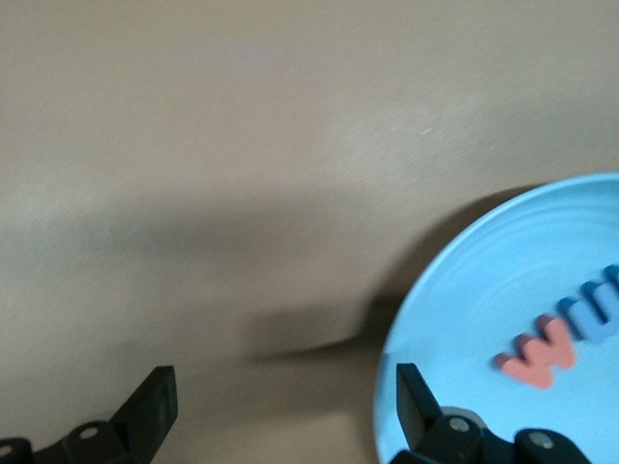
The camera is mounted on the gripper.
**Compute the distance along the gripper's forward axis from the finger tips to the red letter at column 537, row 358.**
0.4 inches

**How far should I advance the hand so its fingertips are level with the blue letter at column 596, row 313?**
0.5 inches

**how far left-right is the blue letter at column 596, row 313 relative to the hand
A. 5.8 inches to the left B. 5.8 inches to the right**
B

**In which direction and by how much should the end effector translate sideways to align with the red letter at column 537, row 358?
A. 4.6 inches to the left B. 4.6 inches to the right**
B

